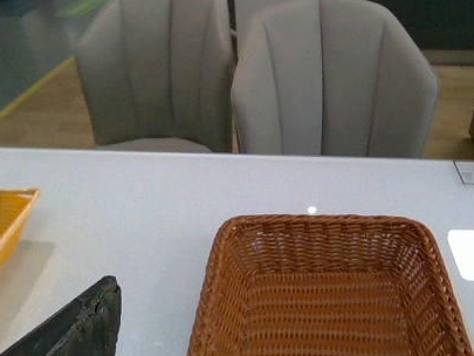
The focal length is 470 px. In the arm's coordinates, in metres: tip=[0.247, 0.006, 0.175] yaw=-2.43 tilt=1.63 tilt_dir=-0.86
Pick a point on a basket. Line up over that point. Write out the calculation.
Basket: at (330, 354)
Spot straight below the gripper: below the image
Error right in the image ≈ 0.037 m
Error up in the image ≈ 0.262 m
Image right, in the arm's axes = (cos(yaw), sin(yaw)) = (cos(-2.43), sin(-2.43)) = (-0.757, -0.653)
Image up, in the arm's axes = (-sin(yaw), cos(yaw)) = (0.653, -0.757)
Move = error right · image right + error up · image up = 0.037 · (-0.757, -0.653) + 0.262 · (0.653, -0.757) = (0.143, -0.222) m
Goal = tip + move = (0.247, 0.006) + (0.143, -0.222) = (0.390, -0.216) m
Length of the move = √(0.143² + (-0.222)²) = 0.264 m
Lined up before moving (within 0.02 m)? 0.264 ≥ 0.02, so no
